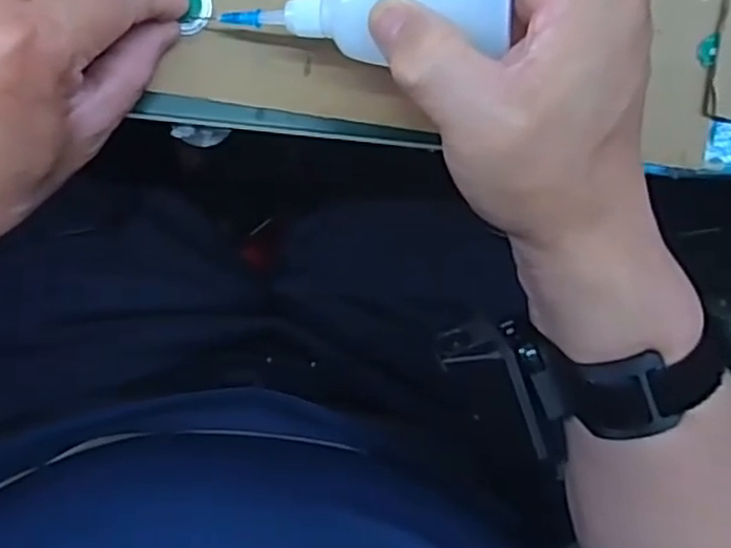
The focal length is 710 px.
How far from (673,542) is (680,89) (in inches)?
7.54

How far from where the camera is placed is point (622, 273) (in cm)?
26.8

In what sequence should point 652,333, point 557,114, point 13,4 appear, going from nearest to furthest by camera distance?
1. point 13,4
2. point 557,114
3. point 652,333

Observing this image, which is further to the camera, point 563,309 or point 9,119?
point 563,309

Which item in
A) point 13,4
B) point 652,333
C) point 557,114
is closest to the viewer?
point 13,4

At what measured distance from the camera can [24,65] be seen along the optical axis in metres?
0.203

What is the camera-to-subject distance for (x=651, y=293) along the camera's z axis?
0.277 m

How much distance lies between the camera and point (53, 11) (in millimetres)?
208

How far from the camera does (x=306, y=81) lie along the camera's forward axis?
297mm

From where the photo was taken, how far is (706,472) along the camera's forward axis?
30.9 cm

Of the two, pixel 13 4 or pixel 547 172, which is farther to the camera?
pixel 547 172

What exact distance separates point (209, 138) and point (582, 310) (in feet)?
0.545

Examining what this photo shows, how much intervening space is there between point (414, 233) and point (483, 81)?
0.772 ft

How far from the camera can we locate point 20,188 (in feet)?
0.765

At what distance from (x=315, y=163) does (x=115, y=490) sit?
0.801 feet

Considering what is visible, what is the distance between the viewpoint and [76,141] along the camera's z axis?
0.246m

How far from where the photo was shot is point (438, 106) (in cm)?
23.0

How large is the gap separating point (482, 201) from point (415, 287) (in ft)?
0.680

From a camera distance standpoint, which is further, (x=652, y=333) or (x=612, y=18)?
(x=652, y=333)

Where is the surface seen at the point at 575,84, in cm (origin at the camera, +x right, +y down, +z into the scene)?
(6.5, -6.2, 23.3)

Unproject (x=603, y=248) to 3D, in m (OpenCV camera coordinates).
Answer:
(0.080, -0.011, 0.262)

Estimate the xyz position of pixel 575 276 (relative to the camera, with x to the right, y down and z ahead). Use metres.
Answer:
(0.072, -0.001, 0.268)

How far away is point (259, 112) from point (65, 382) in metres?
0.182
